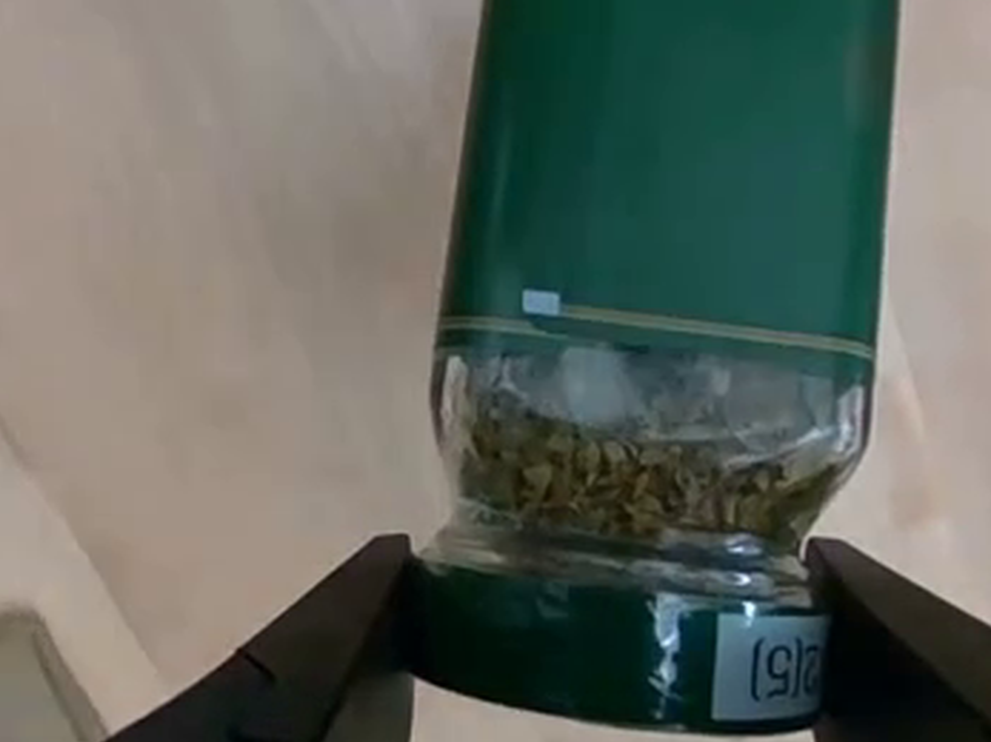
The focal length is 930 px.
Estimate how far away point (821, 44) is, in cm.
8.8
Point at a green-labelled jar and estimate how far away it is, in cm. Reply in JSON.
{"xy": [666, 184], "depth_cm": 8.6}
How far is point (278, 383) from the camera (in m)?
0.247
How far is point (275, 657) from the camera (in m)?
0.073
